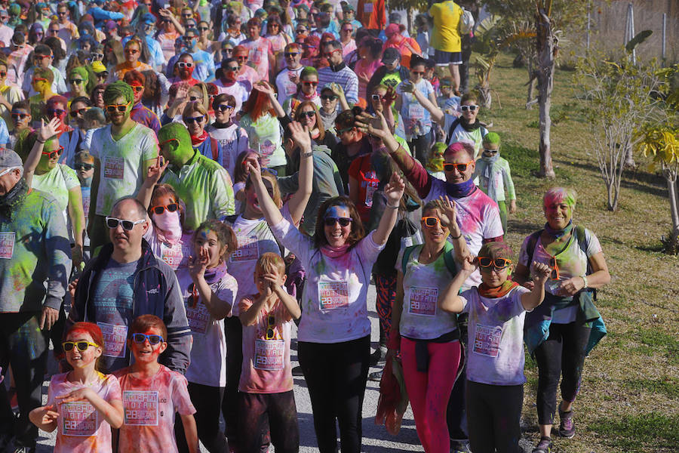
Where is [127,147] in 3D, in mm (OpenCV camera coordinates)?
(-1690, -628, 14102)

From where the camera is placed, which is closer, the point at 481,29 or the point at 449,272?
the point at 449,272

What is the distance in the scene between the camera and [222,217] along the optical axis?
13.1 m

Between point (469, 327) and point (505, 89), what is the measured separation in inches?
1810

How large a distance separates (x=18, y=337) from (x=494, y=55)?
36638 mm

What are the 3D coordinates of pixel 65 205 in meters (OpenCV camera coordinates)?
(-2.27, -0.17, 14.66)

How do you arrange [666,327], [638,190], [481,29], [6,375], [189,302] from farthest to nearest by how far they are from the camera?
[481,29]
[638,190]
[666,327]
[6,375]
[189,302]

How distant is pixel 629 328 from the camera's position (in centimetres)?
1902

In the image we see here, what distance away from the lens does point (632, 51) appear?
37.4 metres

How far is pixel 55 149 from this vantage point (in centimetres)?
1470

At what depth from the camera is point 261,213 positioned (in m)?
12.5

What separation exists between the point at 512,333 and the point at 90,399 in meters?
3.10

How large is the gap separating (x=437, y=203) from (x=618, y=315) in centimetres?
925

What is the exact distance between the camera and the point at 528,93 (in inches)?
2029

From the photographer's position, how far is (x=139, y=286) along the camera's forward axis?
380 inches

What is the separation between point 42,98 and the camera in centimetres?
2155

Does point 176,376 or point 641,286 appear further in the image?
point 641,286

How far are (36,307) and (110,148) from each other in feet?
9.41

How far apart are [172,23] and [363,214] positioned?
55.4ft

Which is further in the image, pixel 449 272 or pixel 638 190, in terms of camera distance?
pixel 638 190

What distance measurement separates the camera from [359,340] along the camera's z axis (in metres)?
10.9

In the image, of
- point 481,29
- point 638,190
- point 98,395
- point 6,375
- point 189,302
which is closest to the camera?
point 98,395

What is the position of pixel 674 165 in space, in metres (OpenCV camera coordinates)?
(4.93, -0.89, 26.09)
